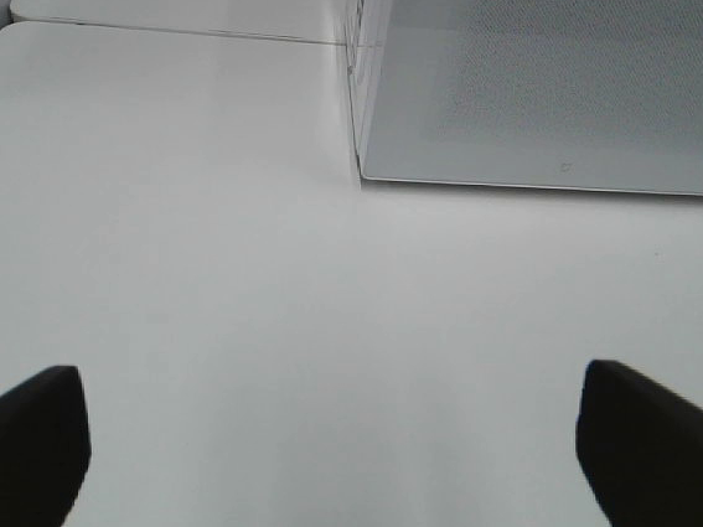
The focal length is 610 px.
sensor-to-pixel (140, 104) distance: 57 cm.
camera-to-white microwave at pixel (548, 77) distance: 46 cm.
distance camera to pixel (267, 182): 52 cm.
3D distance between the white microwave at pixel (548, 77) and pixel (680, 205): 20 cm.
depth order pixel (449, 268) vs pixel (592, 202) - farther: Pixel (592, 202).
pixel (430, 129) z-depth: 48 cm.
